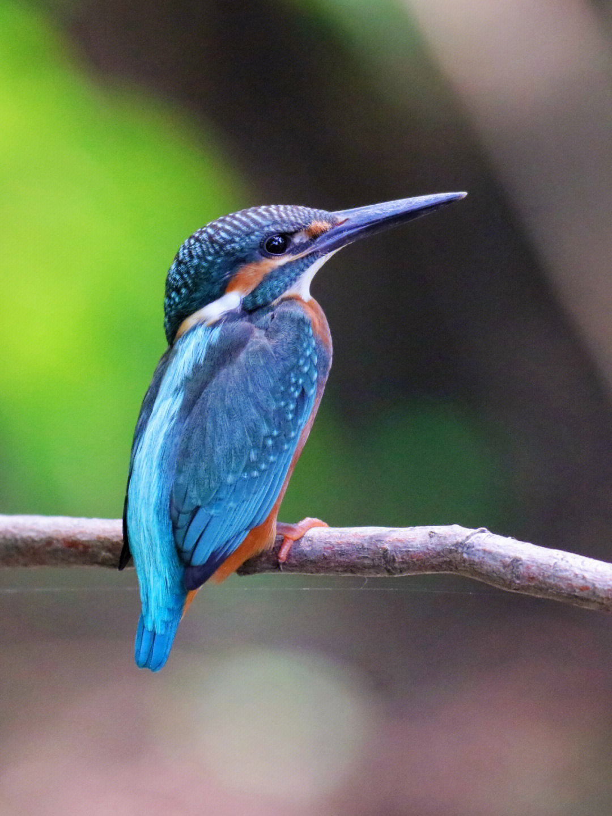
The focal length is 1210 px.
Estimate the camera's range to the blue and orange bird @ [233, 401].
Somewhere near 31.1 cm.
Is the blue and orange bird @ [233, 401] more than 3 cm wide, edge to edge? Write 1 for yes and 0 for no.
1
